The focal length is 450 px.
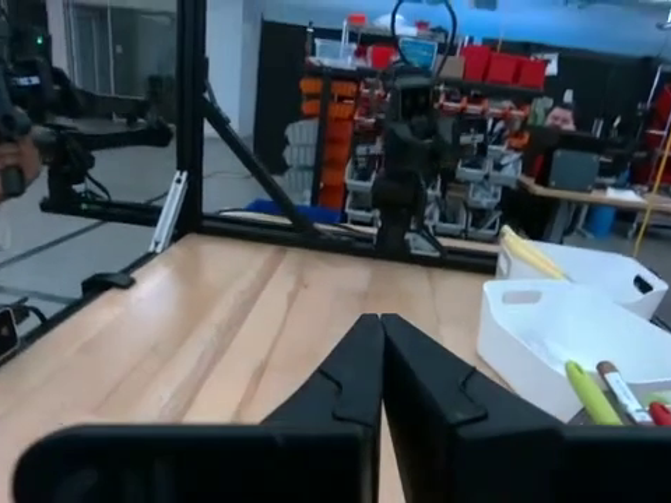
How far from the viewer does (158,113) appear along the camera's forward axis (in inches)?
36.32

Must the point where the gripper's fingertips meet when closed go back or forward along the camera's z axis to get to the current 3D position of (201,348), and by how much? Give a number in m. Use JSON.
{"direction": "forward", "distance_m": 0.355}

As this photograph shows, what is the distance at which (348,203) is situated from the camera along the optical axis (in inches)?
94.84

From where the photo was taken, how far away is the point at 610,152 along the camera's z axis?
236.2 centimetres

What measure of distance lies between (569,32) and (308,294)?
4.70 meters

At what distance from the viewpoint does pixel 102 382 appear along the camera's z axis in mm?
397

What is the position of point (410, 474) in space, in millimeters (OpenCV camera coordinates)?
(13, 39, 78)

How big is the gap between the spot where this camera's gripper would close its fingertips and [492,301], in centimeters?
43.6

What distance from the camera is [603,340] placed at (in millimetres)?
501

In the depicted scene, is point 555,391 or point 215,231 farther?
point 215,231

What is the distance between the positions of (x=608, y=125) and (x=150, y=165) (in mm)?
4381

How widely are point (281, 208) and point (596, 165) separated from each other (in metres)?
1.94

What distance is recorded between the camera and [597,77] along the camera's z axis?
4.03 metres

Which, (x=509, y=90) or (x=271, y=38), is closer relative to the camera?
(x=509, y=90)

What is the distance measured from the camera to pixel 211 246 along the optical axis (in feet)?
2.46

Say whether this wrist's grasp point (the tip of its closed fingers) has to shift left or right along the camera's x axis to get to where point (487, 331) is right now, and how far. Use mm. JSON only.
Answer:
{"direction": "right", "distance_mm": 156}

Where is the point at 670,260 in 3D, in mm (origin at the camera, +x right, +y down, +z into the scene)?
(2745, 75, 3698)

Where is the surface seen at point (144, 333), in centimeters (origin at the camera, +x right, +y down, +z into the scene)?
(-20.4, 8.7, 48.0)

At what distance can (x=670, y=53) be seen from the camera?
13.451 ft

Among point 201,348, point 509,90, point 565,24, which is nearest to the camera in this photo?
point 201,348

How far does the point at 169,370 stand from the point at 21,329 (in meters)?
0.15

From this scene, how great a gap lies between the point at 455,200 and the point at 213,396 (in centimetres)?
210.7

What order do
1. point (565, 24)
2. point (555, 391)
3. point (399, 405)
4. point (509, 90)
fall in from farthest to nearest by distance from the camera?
point (565, 24), point (509, 90), point (555, 391), point (399, 405)

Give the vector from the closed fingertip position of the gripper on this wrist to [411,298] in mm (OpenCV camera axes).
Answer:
(98, 48, 538)

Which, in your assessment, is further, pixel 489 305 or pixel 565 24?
pixel 565 24

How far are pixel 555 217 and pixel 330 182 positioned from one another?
128.6cm

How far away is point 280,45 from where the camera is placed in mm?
3559
